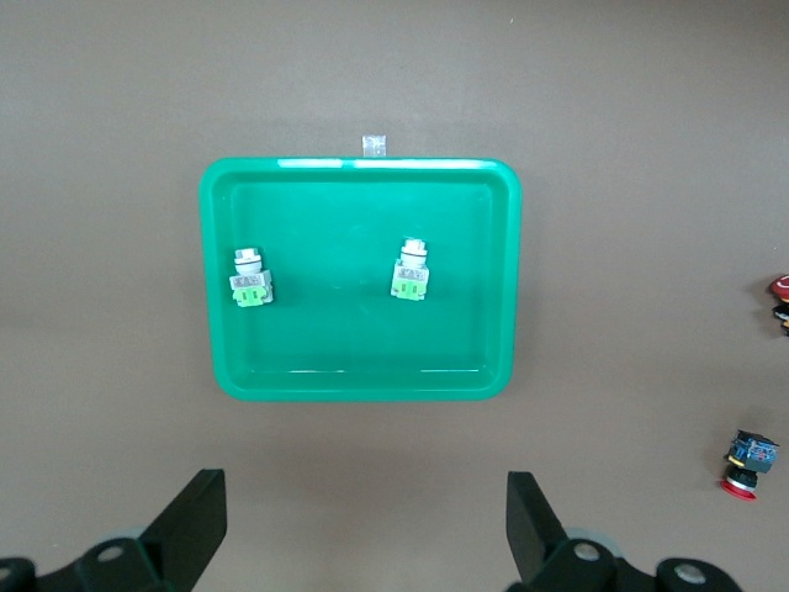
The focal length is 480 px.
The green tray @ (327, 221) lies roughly 0.40 m from the fingertips.
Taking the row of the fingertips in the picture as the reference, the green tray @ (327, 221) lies above it.
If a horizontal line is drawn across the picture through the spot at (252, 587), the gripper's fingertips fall above it.
